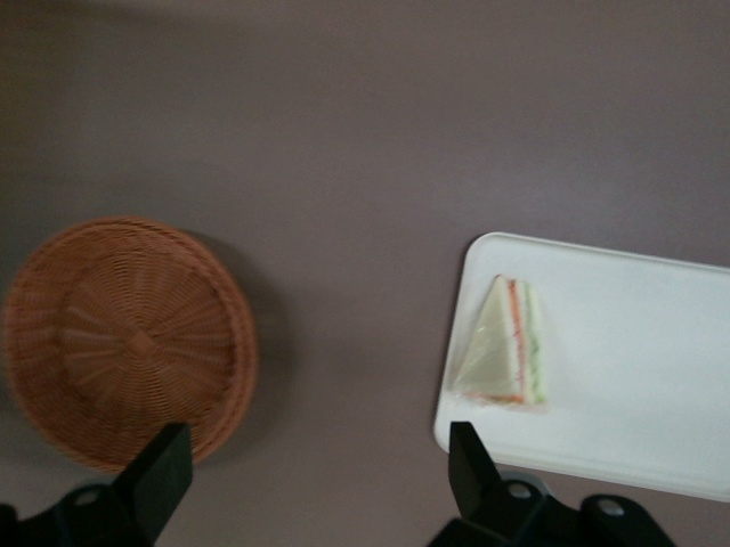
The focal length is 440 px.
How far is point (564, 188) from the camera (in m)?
0.488
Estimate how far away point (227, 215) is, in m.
0.512
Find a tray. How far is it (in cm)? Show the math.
Location: (639, 377)
Opposite edges: (579, 476), (616, 250)
Span in the image = √((616 - 579)² + (476 - 250)²) = 229 px
Real span ≈ 26.7 cm
Depth = focal length · real span / span in the image = 440 · 26.7 / 229 = 51.3 cm
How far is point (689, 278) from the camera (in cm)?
48.9
